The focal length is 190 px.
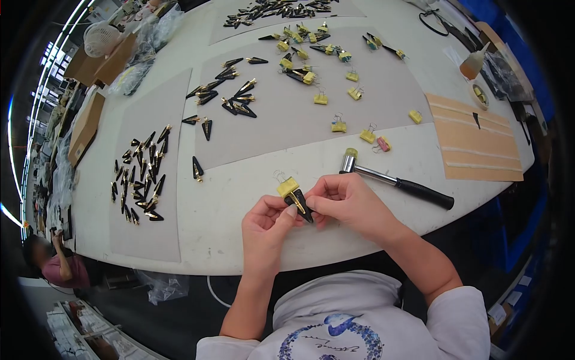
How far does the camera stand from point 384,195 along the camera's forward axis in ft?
0.919

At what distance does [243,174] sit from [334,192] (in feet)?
0.545

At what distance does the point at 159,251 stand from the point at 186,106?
0.366 meters

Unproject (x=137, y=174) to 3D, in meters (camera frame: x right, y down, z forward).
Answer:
(-0.401, -0.017, 0.394)

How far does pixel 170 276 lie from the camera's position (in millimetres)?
444

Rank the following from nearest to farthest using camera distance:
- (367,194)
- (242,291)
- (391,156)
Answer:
(367,194), (242,291), (391,156)

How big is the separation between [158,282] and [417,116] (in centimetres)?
81.8

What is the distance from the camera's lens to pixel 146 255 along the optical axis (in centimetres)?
32.6

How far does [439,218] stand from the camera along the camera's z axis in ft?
0.817

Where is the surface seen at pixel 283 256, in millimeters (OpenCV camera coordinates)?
(1, 121, 284)

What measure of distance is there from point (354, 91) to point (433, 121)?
7.68 inches

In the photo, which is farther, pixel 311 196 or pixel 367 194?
pixel 311 196

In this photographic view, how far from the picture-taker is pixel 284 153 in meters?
0.330

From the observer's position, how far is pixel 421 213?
260mm

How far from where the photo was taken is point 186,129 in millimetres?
390

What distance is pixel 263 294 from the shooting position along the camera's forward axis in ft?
0.827

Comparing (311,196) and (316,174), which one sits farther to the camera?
(316,174)

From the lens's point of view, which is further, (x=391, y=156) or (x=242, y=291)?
(x=391, y=156)

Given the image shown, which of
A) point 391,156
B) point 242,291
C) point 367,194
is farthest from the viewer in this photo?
point 391,156

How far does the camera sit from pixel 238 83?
0.390 metres

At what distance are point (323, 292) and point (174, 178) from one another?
1.333 feet

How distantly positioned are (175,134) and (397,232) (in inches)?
19.55

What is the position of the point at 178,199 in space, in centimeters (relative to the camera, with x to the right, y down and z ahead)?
(-22.5, 3.9, 35.0)
